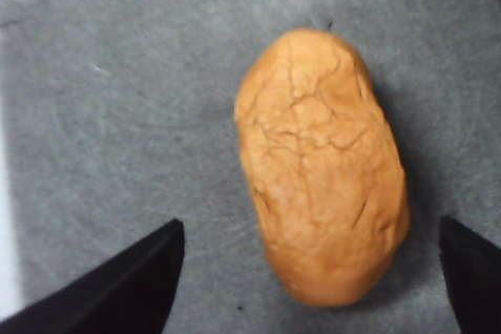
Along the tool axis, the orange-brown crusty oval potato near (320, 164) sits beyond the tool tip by 0.020 m.
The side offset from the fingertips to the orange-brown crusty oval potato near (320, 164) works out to 0.002 m to the right.
